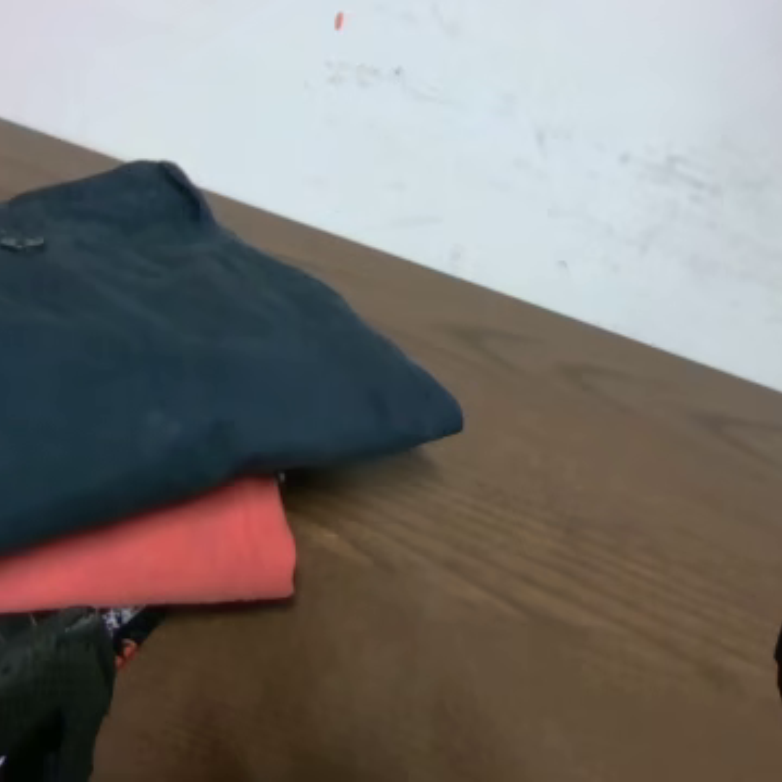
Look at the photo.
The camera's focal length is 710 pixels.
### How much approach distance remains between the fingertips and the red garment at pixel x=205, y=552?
About 12.5 cm.

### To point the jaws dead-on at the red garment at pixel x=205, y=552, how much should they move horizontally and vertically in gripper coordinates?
Left 8.4 cm, down 8.6 cm.

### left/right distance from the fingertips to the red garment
Left 8.4 cm.

